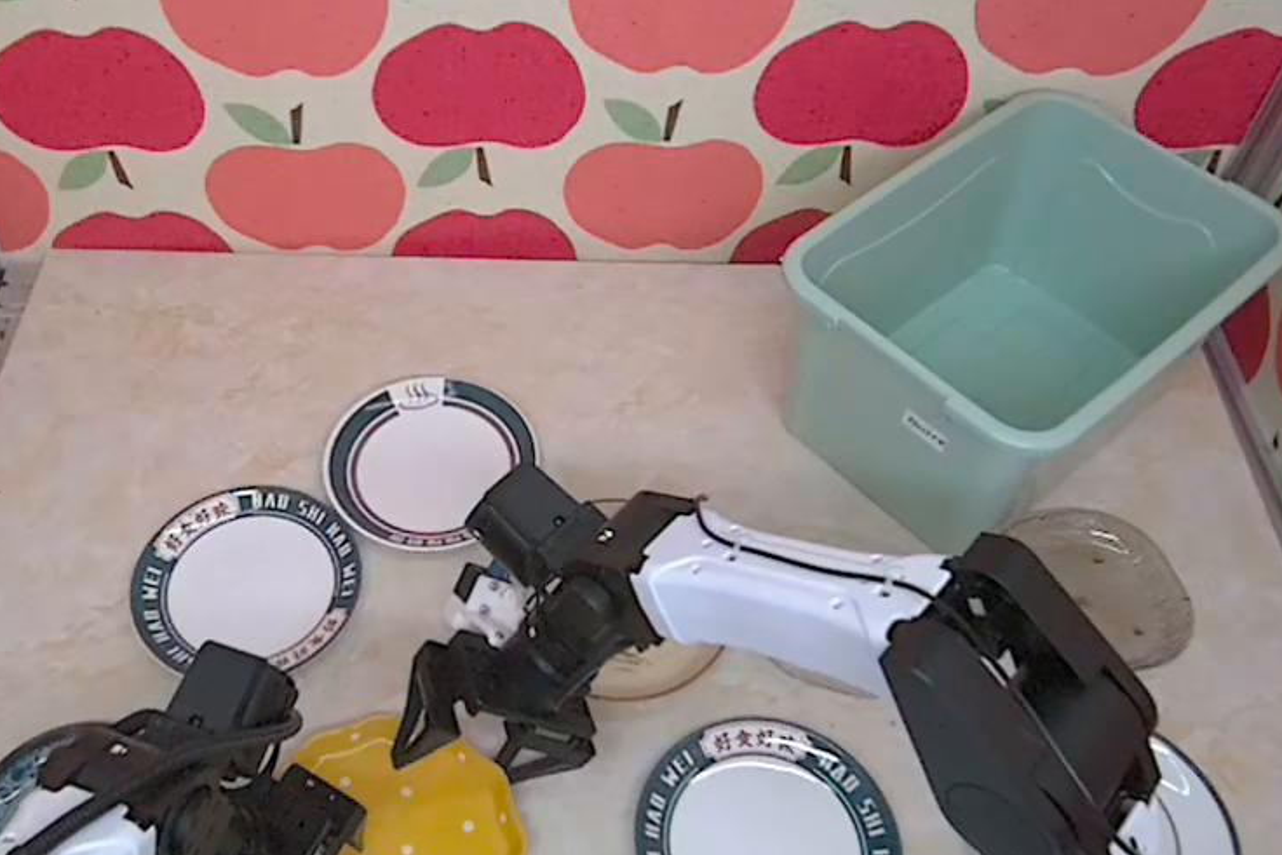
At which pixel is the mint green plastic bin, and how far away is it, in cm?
(944, 340), 119.2 cm
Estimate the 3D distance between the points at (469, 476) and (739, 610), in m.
0.47
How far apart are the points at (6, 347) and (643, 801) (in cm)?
72.5
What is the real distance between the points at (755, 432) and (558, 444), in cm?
17.6
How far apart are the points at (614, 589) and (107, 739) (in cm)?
27.9
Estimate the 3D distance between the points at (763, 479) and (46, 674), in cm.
59.3
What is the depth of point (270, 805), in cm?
78.8
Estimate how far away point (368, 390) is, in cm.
113.3
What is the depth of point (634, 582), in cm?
70.2
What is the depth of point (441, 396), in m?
1.12
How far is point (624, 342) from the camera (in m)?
1.19
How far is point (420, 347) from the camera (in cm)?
118.4
